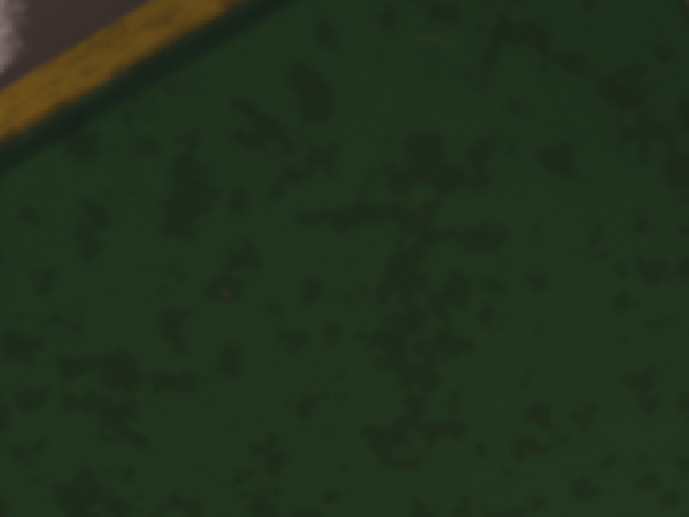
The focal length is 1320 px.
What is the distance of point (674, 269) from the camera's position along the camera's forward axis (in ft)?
0.323

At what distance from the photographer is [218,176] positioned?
9.5 centimetres

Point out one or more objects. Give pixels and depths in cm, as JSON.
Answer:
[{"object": "sponge", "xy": [438, 417], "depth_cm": 10.3}]

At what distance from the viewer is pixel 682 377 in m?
0.102

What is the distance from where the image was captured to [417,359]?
0.330ft
